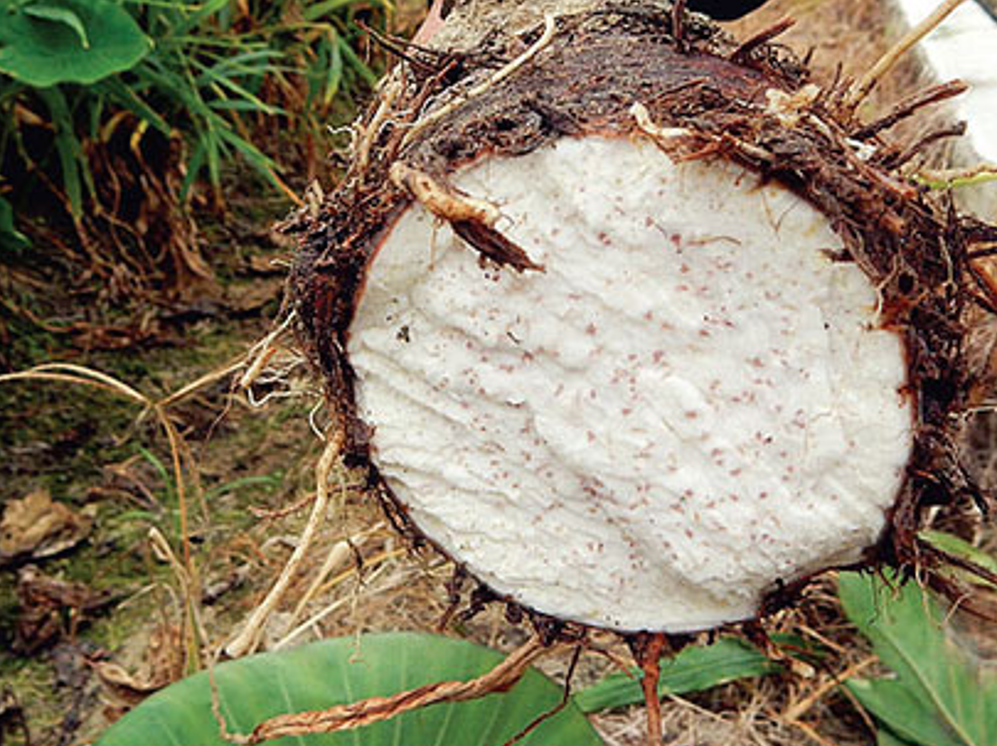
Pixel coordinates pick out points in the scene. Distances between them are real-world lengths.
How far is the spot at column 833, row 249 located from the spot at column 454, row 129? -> Around 8.5 cm, point to point.
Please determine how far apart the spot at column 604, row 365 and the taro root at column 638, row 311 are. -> About 1.5 cm, straight-line.
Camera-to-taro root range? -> Looks like 27.3 cm.
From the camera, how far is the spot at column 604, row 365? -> Its depth is about 27.9 cm.
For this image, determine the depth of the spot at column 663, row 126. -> About 26.6 cm from the camera.
